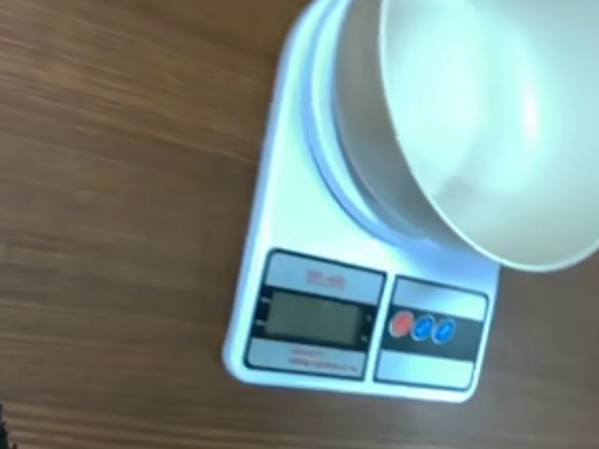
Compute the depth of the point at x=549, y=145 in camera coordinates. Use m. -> 0.349 m
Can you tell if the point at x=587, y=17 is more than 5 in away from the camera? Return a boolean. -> true
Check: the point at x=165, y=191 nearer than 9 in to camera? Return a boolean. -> false
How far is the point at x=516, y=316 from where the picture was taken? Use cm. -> 41.2 cm
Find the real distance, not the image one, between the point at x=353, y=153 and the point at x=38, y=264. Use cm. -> 13.6 cm
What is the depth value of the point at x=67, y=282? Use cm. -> 28.5 cm
